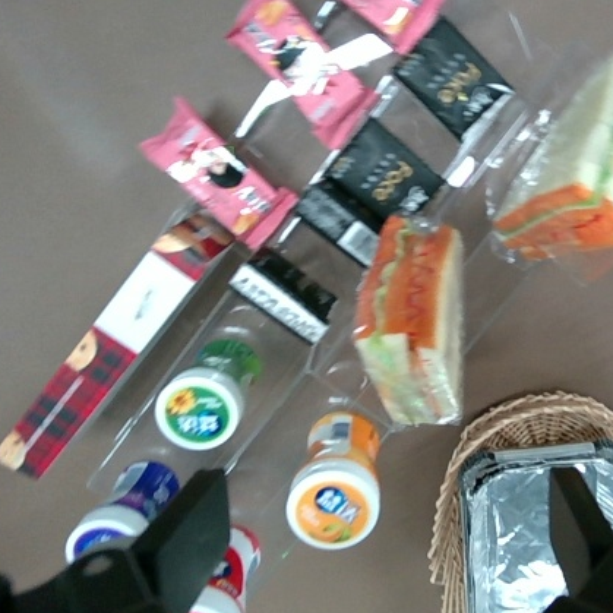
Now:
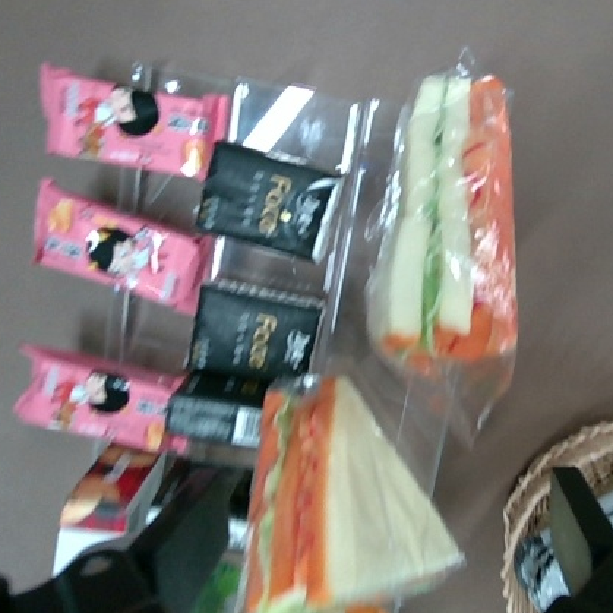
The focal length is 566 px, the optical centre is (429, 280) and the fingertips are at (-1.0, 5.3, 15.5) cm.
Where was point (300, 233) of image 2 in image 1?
[465, 114]
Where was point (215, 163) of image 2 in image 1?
[434, 31]
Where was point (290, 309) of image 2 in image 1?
[424, 168]
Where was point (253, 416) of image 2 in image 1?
[364, 231]
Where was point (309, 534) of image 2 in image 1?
[421, 308]
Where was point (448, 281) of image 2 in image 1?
out of view
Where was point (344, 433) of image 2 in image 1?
[453, 263]
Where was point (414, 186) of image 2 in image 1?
[607, 108]
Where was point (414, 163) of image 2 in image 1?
[612, 94]
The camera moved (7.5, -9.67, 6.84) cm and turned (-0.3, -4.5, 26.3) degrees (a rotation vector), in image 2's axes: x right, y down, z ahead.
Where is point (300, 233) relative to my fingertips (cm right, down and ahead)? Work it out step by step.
In image 1: (465, 114)
Lens distortion: small
Corrected for the turn = (465, 114) rotated by (0.3, 4.5, -26.3) degrees = (430, 102)
Disparity in y = 102 - 233 = -131 px
Pixels from centre = 102 - 280 = -178 px
Depth = (focal length × move down - pixels from centre × move ahead) / disparity = (566 × (-9.67) - (-178) × 6.84) / (-131) = (-5473.22 - (-1217.52)) / (-131) = -4255.7 / (-131) = 32.5 cm
Right of the camera = (x - centre x) × depth / focal length = (300 - 429) × 32.5 / 566 = -7.4 cm
Down from the camera = (y - centre y) × depth / focal length = (233 - 280) × 32.5 / 566 = -2.7 cm
From the fingertips = (right, down, depth) - fingertips = (-7.4, -2.7, 32.5) - (-1.0, 5.3, 15.5) = (-6.4, -8.0, 17.0) cm
Between the fingers? no
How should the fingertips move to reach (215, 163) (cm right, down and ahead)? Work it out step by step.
In image 1: (434, 31)
Lens distortion: small
Corrected for the turn = (434, 31) rotated by (0.3, 4.5, -26.3) degrees = (366, 42)
Disparity in x = 366 - 215 = 151 px
Pixels from centre = 366 - 429 = -63 px
Depth = (focal length × move right - pixels from centre × move ahead) / disparity = (566 × 7.5 - (-63) × 6.84) / 151 = (4245 - (-430.92)) / 151 = 4675.92 / 151 = 31.0 cm
Right of the camera = (x - centre x) × depth / focal length = (215 - 429) × 31.0 / 566 = -11.7 cm
Down from the camera = (y - centre y) × depth / focal length = (163 - 280) × 31.0 / 566 = -6.4 cm
From the fingertips = (right, down, depth) - fingertips = (-11.7, -6.4, 31.0) - (-1.0, 5.3, 15.5) = (-10.7, -11.7, 15.5) cm
Between the fingers? no
